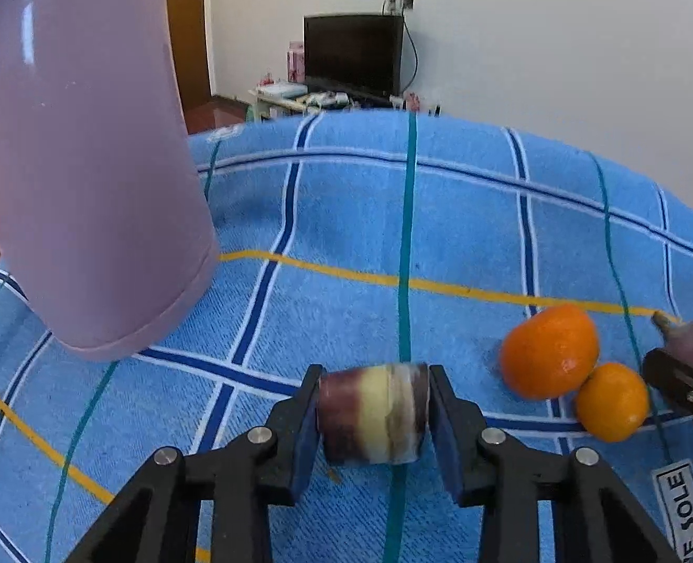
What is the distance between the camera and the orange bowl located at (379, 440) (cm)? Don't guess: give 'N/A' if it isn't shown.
N/A
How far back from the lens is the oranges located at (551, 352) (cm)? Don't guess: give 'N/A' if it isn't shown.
10.6cm
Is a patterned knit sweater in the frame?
No
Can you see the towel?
Yes
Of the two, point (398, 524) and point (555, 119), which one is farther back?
Point (555, 119)
